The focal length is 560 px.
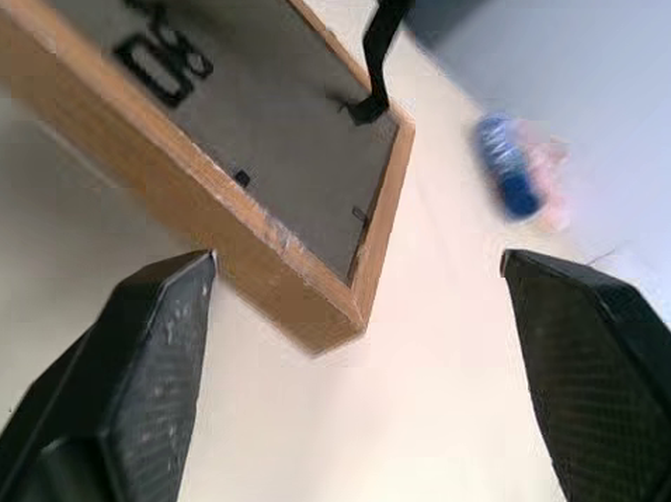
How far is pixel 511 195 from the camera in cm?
55.8

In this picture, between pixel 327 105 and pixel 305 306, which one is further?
pixel 327 105

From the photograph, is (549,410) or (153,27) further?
(153,27)

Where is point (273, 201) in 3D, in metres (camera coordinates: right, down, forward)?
(-0.015, -0.012, 0.136)

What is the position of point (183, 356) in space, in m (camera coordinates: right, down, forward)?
(-0.022, 0.015, 0.079)

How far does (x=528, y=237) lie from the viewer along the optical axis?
0.604 meters

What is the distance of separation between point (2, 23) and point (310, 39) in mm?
146

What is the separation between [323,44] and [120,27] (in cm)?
12.7

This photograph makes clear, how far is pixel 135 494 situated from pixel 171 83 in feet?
0.307

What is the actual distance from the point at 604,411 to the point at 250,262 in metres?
0.080

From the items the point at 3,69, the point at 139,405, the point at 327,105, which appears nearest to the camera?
the point at 139,405

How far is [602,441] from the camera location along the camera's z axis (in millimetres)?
69

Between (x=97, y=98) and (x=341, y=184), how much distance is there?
87 mm

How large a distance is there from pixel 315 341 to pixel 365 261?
29 mm

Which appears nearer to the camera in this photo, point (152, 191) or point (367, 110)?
point (152, 191)

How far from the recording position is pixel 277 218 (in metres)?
0.133

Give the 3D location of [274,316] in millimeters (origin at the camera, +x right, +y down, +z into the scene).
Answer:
(-15, 16, 137)

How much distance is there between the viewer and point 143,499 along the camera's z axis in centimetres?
6.4

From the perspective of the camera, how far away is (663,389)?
60mm

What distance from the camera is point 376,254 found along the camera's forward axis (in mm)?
172

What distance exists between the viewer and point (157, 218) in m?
0.121

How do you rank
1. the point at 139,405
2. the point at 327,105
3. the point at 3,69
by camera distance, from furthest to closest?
the point at 327,105 → the point at 3,69 → the point at 139,405

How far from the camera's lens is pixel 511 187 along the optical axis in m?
0.561
